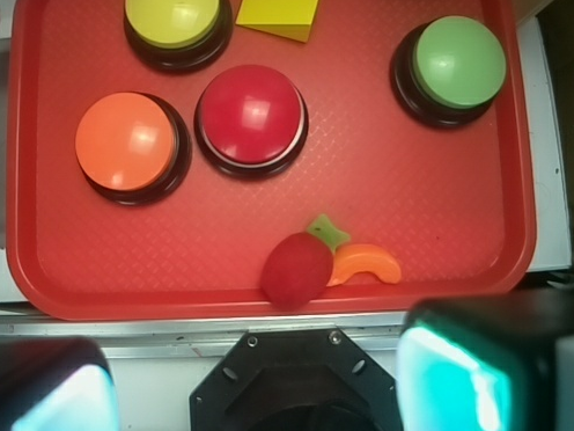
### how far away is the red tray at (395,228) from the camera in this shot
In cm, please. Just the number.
30.3

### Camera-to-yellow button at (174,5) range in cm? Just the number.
26.9

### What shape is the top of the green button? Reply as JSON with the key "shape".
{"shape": "round"}

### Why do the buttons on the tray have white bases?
The buttons' bases are actually dark, not white.

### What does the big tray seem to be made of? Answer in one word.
Plastic

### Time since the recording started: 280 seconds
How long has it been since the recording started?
280 seconds

